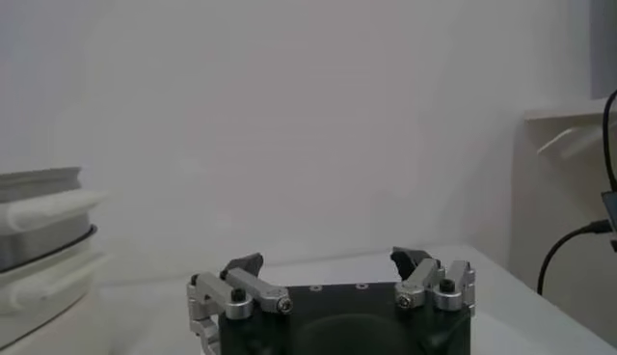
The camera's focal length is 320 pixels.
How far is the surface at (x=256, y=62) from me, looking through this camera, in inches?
21 in
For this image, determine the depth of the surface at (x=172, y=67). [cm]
53 cm
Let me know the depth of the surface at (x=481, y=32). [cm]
51 cm
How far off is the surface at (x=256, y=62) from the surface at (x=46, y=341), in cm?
44 cm
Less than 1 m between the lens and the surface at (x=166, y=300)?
yes
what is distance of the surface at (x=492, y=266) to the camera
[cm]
46 cm
